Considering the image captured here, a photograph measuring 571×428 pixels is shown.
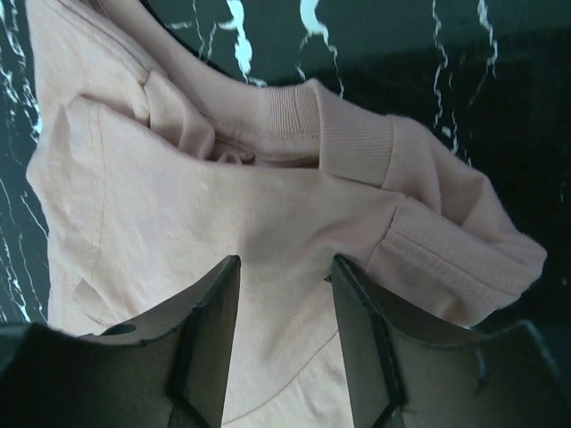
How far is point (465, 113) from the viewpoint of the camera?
11.4 cm

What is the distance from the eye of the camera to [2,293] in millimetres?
348

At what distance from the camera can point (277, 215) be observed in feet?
0.480

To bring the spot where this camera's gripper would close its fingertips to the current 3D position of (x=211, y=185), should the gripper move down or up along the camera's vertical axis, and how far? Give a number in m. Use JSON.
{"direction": "up", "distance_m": 0.034}

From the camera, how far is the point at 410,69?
0.387ft

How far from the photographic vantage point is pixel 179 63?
0.159 m

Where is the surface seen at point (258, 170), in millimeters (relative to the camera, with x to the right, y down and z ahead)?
(-13, -19, 144)

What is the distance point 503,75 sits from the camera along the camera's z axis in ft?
0.349

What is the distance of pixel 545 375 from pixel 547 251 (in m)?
0.104

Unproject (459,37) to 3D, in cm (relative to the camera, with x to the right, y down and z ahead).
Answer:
(5.4, -5.7, 10.9)

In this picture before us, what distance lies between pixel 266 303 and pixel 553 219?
116 mm

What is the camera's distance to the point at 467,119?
0.376ft

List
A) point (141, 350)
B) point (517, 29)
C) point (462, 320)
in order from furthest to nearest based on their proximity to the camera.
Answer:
1. point (462, 320)
2. point (517, 29)
3. point (141, 350)

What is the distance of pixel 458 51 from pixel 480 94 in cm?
1.6

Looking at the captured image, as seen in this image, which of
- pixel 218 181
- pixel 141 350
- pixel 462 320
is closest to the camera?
pixel 141 350

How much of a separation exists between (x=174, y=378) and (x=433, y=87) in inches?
4.49

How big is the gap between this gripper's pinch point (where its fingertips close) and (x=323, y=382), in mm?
60

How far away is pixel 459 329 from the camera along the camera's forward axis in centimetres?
7.4

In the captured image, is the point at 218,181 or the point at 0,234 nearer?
the point at 218,181

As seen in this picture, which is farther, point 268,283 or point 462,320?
point 268,283

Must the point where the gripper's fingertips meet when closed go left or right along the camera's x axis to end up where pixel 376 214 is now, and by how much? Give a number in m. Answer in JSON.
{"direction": "right", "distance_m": 0.034}

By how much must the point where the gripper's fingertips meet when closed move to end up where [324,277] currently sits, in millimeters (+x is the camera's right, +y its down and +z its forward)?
(17, 6, 1)

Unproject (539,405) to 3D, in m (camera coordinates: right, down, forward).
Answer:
(0.024, 0.018, 0.033)

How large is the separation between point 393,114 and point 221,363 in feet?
0.340

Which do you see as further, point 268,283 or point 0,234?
point 0,234

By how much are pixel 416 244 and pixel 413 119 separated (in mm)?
44

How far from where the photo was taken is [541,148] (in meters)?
0.107
